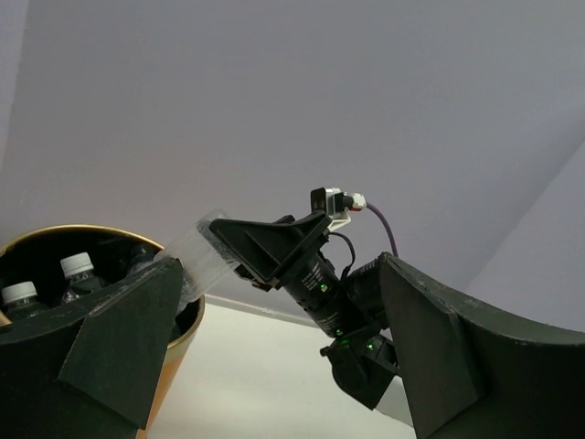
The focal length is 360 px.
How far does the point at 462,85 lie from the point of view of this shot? about 0.767 m
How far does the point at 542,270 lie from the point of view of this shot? about 0.903 m
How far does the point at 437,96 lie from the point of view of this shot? about 0.765 m
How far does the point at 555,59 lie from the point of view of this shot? about 0.786 m
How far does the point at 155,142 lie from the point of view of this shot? about 0.685 m
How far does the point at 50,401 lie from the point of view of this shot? about 0.072 m
